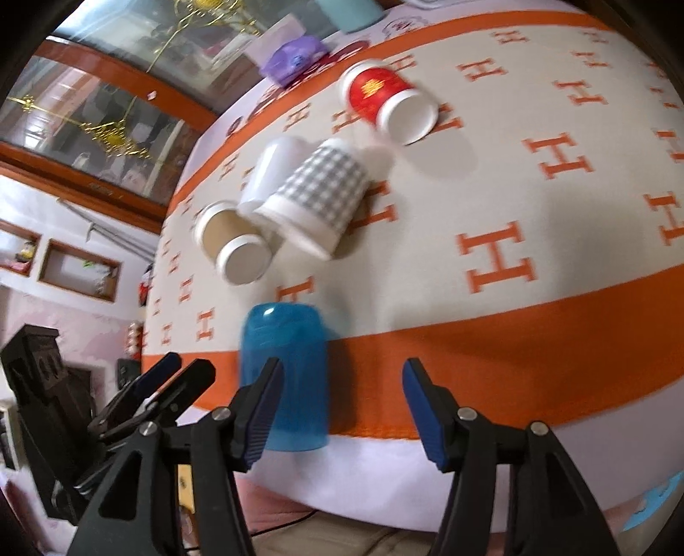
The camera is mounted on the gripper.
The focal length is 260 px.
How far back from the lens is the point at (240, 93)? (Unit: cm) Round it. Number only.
58
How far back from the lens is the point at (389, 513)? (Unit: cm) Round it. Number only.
14
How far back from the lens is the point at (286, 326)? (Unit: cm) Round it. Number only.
17
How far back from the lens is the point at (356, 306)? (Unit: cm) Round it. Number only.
20
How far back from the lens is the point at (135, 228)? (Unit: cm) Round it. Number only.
110
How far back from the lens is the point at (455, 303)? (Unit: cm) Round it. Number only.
16
